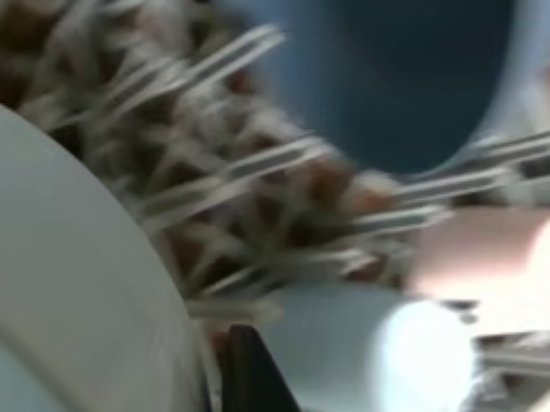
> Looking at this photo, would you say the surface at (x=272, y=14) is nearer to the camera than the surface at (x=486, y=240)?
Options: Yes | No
Yes
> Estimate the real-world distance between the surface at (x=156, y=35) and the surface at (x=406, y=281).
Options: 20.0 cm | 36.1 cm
20.0 cm
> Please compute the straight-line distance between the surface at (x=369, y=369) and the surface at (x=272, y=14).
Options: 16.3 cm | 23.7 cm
16.3 cm
